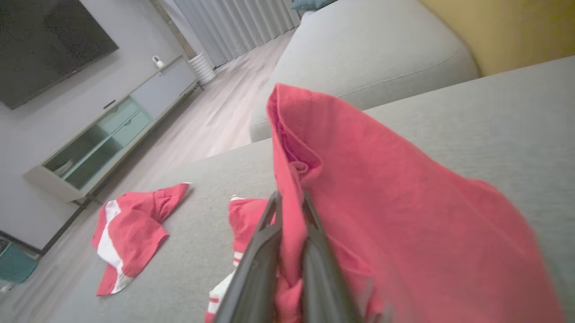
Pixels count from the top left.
> Compare the depth of the surface at 411,59 and the surface at 145,160. Which is farther?
A. the surface at 145,160 B. the surface at 411,59
A
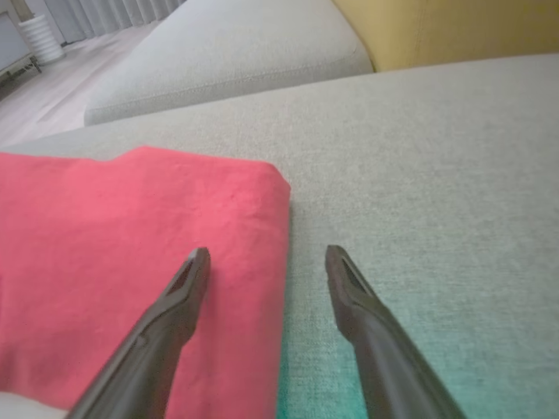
> Compare the depth of the surface at 136,20 and the surface at 116,254. Which is farther?
A. the surface at 116,254 B. the surface at 136,20
B
